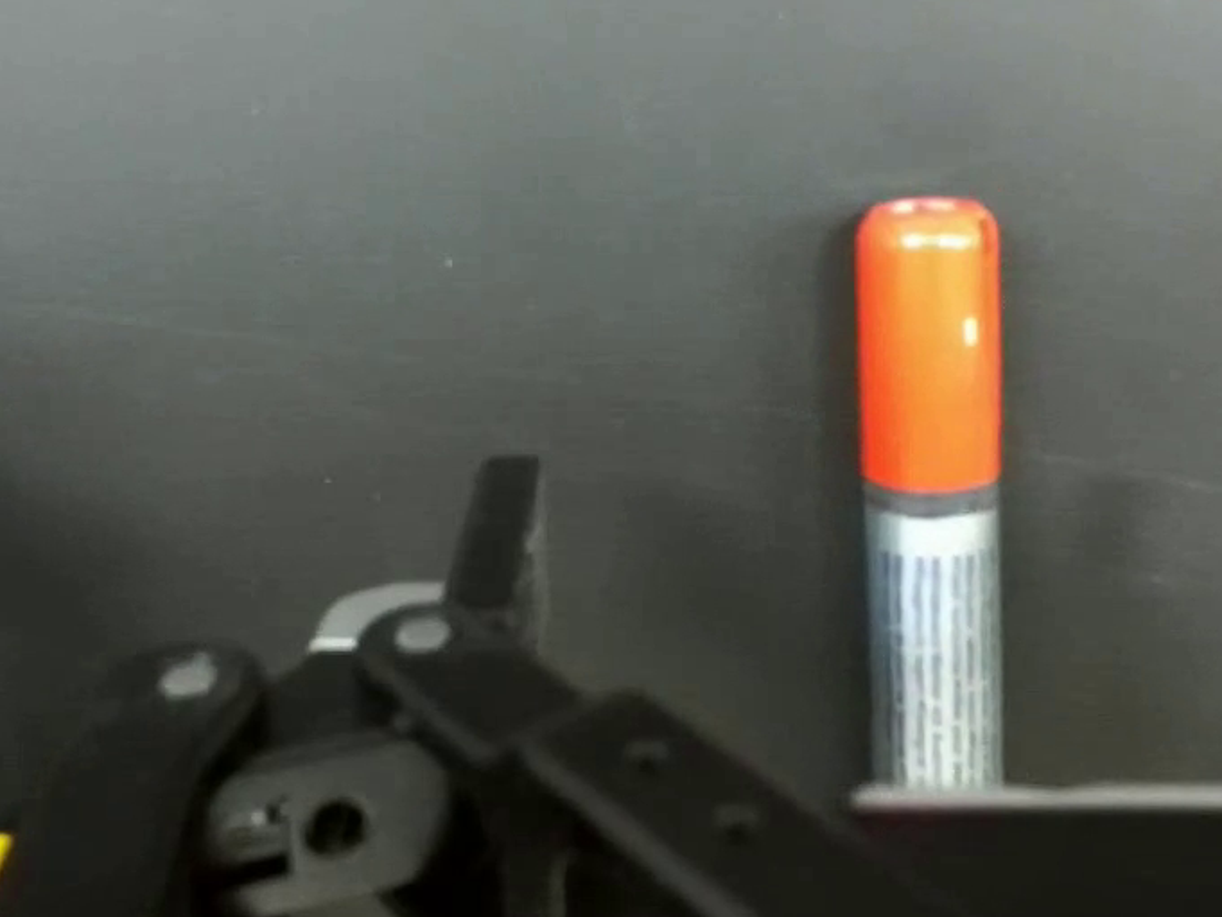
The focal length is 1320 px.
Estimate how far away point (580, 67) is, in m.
0.174
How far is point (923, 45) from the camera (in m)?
0.174
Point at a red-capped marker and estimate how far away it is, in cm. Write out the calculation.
Pixel: (930, 499)
Edge pixels: (861, 494), (998, 492)
Apparent size = √((998 - 861)² + (494 - 492)²) = 137 px
Physical size ≈ 1.8 cm
Depth = focal length · physical size / apparent size = 1320 · 1.8 / 137 = 17.3 cm
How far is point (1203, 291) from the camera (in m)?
0.181
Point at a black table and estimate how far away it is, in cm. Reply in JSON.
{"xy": [223, 65], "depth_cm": 17.4}
